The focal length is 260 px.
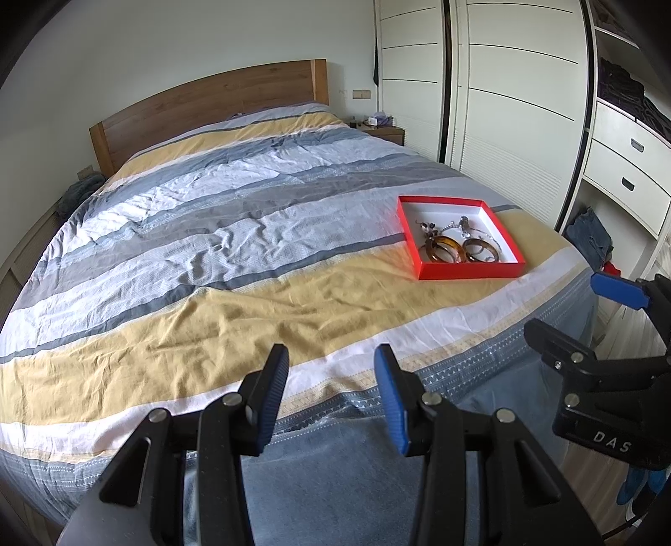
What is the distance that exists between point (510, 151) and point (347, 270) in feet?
4.18

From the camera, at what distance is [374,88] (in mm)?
1767

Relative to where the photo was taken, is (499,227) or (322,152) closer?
(499,227)

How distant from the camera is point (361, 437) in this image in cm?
19.2

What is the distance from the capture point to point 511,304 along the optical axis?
0.32m

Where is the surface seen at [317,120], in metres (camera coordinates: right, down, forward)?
(-0.089, -0.997, 1.366)

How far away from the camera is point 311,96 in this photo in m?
1.60

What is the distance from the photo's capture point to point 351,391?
0.25 metres

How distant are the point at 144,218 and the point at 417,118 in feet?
5.97

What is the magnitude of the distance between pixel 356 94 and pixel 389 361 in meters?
2.33

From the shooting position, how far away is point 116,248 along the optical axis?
0.52 metres

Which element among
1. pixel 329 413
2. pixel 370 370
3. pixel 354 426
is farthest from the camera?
pixel 370 370

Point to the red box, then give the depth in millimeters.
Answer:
(466, 269), 366 millimeters

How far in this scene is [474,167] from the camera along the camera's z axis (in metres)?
1.28

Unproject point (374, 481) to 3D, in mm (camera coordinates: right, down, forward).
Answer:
(32, 152, 151)

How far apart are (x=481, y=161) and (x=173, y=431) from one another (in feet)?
5.44

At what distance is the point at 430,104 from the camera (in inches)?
53.58

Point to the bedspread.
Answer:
[218, 235]

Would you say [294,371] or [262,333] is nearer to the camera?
[294,371]
